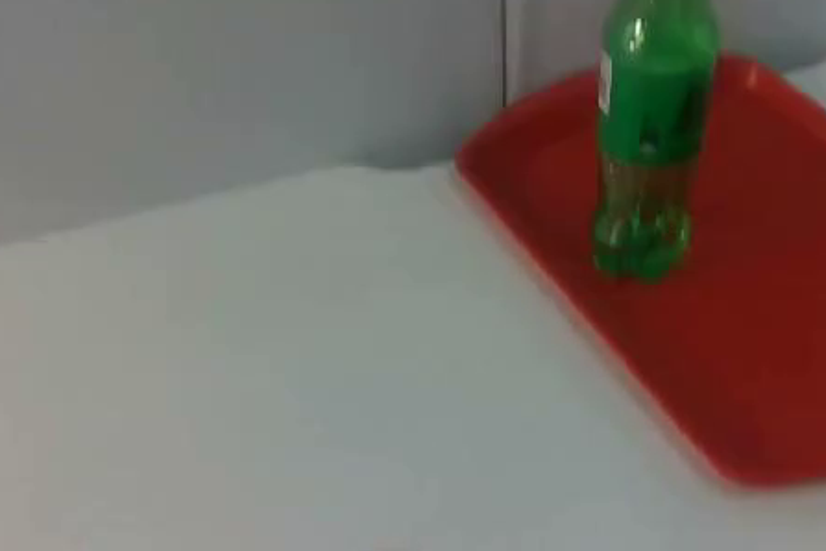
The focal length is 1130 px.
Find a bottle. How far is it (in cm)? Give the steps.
Location: (660, 45)
Endpoints: (599, 73), (709, 83)
Size in the image = √((709 − 599)² + (83 − 73)²) = 110 px
Real size ≈ 5.9 cm
Distance from the camera = focal length × real size / size in the image = 1130 × 5.9 / 110 = 60.6 cm
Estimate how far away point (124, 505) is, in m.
0.598
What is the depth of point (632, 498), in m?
0.586
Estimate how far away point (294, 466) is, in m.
0.612
